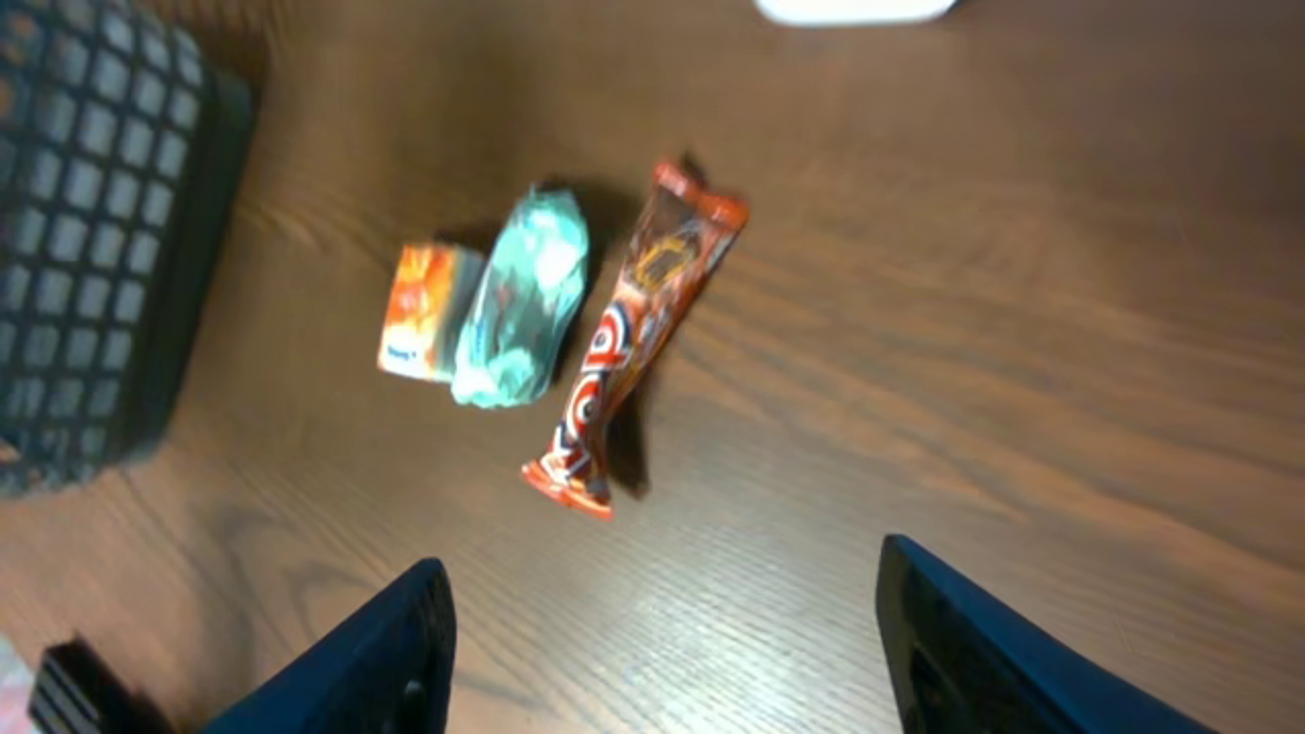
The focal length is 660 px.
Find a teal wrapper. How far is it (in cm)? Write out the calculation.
Pixel: (533, 284)
Edge pixels: (485, 406), (569, 193)
Size in the image = sqrt((569 - 485)^2 + (406 - 193)^2) = 229 px
Real size ≈ 11.4 cm
Distance from the camera = focal length * real size / size in the image = 660 * 11.4 / 229 = 32.9 cm
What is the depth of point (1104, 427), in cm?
24.5
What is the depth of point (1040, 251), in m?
0.260
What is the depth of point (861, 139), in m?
0.296
